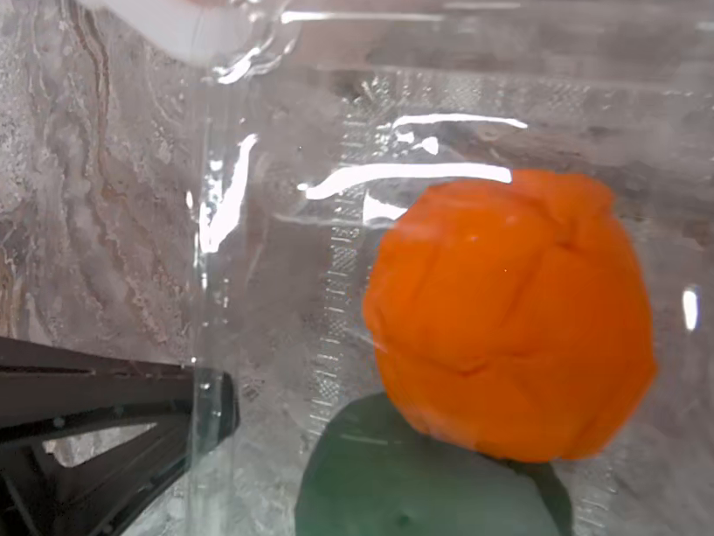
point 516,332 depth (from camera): 14.2cm
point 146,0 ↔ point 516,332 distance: 12.1cm
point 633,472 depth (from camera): 20.6cm
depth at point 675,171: 21.9cm
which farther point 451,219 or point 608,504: point 608,504
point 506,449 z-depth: 14.8cm
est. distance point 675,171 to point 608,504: 10.2cm
